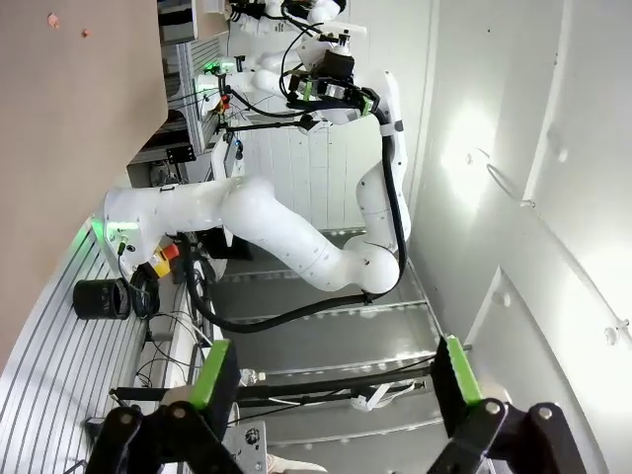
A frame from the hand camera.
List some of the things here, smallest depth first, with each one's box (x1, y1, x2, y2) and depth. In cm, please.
1. small pink object: [47, 13, 59, 29], 29.5 cm
2. black cylindrical cup: [73, 278, 130, 320], 58.3 cm
3. metal bracket: [166, 144, 197, 164], 175.0 cm

